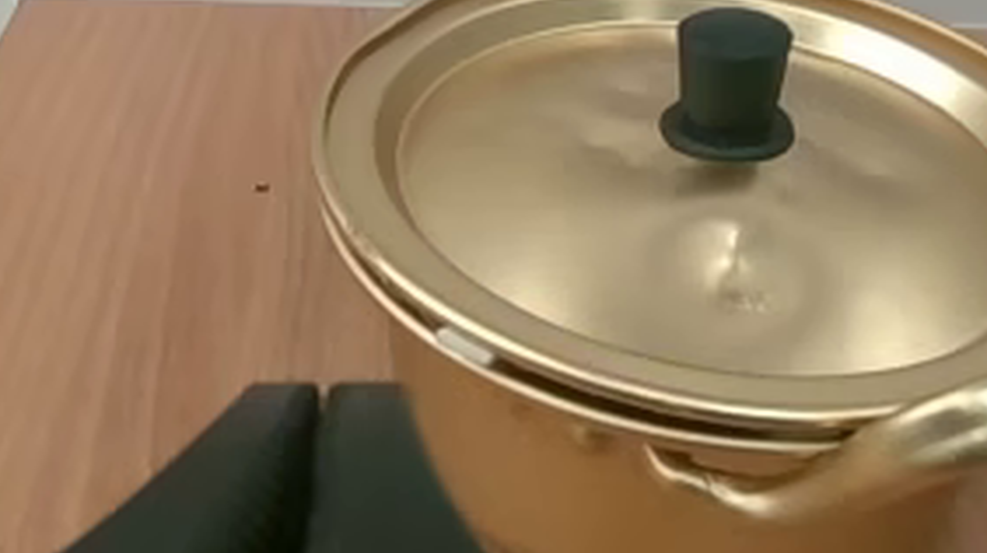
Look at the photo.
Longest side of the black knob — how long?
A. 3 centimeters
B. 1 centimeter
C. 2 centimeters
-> A. 3 centimeters
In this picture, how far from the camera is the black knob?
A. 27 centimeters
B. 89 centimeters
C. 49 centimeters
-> A. 27 centimeters
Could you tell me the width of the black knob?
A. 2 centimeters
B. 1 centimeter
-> A. 2 centimeters
